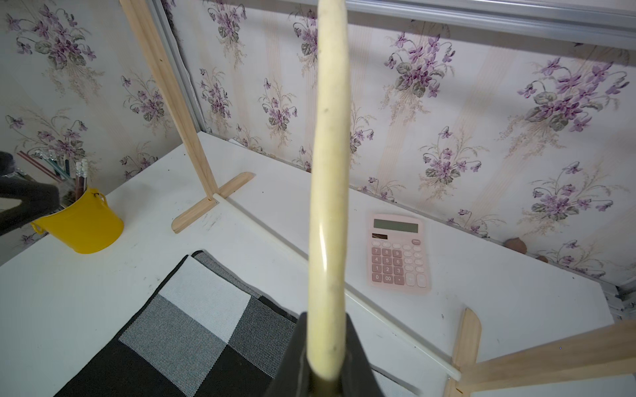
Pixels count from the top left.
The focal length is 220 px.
Operator: How far away from the viewer does the surface at (470, 321) sit? A rough figure will do. Spell it out.
Robot: Thirty-nine centimetres
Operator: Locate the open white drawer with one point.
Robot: Not visible
Operator: In three-dimensional space, how far apart are the pink calculator seen at (399, 254) and the surface at (337, 224)? A rough figure will do. Spell it out.
Robot: Forty-four centimetres
